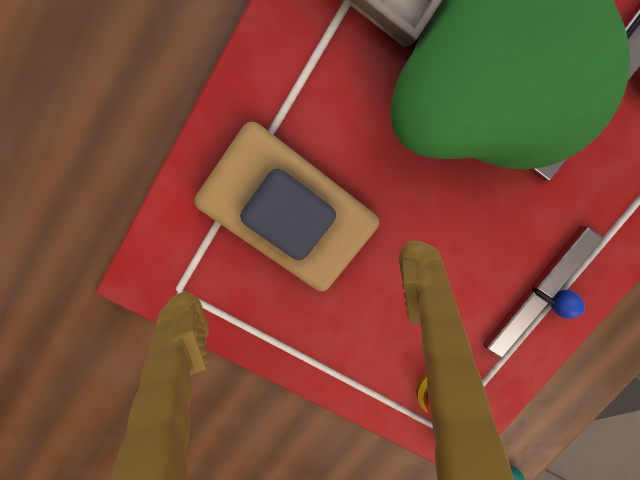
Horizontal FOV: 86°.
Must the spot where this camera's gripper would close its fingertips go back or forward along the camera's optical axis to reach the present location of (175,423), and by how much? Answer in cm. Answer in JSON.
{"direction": "back", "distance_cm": 7.9}

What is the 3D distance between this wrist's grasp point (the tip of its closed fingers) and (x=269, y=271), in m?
0.14

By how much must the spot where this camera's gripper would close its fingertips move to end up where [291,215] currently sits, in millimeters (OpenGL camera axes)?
(-12, 42, -79)

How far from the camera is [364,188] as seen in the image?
0.29m

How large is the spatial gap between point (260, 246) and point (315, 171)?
7.2 cm

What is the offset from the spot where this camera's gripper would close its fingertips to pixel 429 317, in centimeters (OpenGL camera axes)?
(4.3, 0.0, 6.3)

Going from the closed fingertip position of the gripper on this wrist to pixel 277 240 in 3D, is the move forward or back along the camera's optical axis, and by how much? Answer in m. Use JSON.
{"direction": "forward", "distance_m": 0.083}

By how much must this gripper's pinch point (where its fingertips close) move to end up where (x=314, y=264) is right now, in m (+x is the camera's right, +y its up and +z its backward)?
(0.004, 0.004, -0.107)

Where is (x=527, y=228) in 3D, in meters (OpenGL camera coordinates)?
(0.184, 0.010, -0.307)

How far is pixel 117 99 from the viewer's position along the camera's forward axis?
265 millimetres

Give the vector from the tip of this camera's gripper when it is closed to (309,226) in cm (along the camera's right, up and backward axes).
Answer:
(0.1, 3.4, -8.2)

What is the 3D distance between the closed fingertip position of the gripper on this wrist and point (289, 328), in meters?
0.16

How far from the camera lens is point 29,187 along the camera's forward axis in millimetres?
278

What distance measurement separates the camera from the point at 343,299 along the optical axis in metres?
0.31

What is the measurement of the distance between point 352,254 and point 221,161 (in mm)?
123

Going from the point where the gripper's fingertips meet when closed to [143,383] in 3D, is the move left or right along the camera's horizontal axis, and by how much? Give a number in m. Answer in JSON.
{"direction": "left", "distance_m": 0.046}

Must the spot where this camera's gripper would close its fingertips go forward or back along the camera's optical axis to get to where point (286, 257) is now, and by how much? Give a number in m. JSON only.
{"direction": "forward", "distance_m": 0.104}

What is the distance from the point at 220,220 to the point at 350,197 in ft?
0.33

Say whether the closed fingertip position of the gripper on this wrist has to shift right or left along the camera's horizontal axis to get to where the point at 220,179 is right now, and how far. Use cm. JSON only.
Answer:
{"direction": "left", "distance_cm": 6.5}

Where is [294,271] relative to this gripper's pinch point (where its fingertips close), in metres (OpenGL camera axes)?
(-0.012, -0.001, -0.108)
